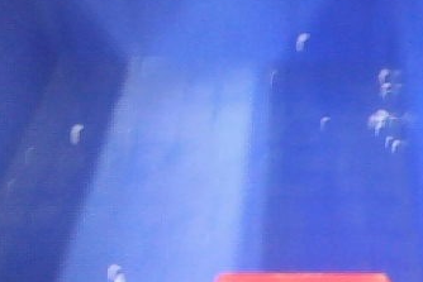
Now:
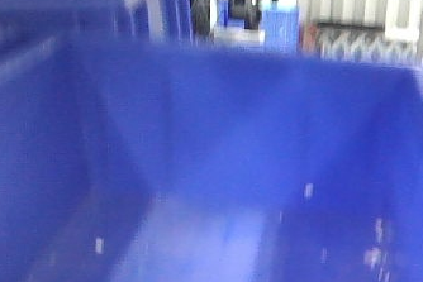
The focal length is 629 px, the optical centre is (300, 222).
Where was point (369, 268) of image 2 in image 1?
[374, 135]
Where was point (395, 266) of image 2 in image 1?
[403, 130]
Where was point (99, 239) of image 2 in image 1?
[75, 126]
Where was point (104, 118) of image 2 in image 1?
out of view
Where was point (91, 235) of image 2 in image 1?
[65, 120]
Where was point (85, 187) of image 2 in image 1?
[48, 59]
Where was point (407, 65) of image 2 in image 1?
out of view
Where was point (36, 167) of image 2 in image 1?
out of view
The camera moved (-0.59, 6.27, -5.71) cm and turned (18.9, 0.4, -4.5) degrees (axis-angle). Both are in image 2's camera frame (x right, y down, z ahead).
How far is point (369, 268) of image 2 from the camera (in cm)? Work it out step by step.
Same point in image 1: (374, 135)
Lens distortion: small
Corrected for the turn = (374, 135) rotated by (-18.9, -0.4, 4.5) degrees = (369, 350)
Disparity in y = 350 - 268 = 82 px
Pixels from centre = 350 - 222 = 128 px
Depth = (focal length · move down - pixels from centre · move ahead) / disparity = (629 · 6.27 - 128 · (-5.71)) / 82 = (3943.83 - (-730.88)) / 82 = 4674.71 / 82 = 57.0 cm
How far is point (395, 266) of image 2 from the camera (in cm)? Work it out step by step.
Same point in image 1: (403, 130)
Lens distortion: small
Corrected for the turn = (403, 130) rotated by (-18.9, -0.4, 4.5) degrees = (398, 348)
Disparity in y = 348 - 266 = 82 px
Pixels from centre = 348 - 222 = 126 px
Depth = (focal length · move down - pixels from centre · move ahead) / disparity = (629 · 6.27 - 126 · (-5.71)) / 82 = (3943.83 - (-719.46)) / 82 = 4663.29 / 82 = 56.9 cm
